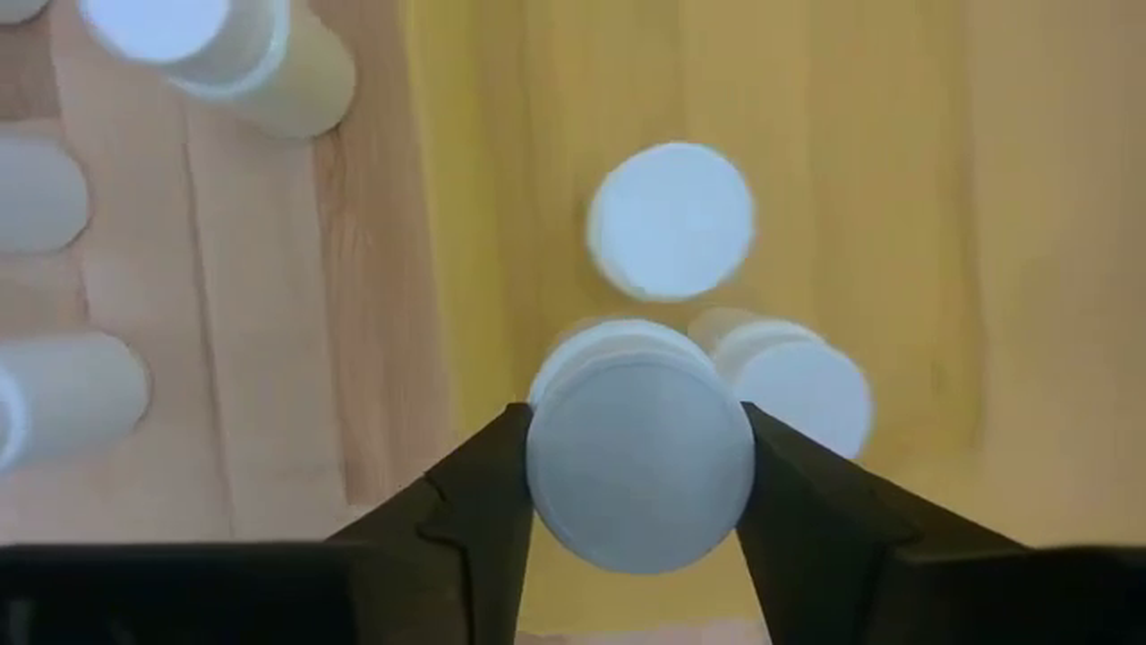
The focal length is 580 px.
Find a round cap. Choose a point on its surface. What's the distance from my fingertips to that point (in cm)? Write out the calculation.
Where the fingertips would meet: at (630, 424), depth ≈ 10.9 cm
Round cap: at (670, 215), depth ≈ 13.4 cm
Ahead = object depth − fingertip depth = 13.4 − 10.9 = 2.5 cm
Right of the fingertips ≈ 1.2 cm
Down from the fingertips ≈ -4.4 cm
Distance = √(ahead² + right² + down²) = √(2.5² + 1.2² + (-4.4)²) = 5.2 cm
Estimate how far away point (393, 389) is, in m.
0.212
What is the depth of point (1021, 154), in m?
0.201
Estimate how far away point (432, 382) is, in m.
0.212
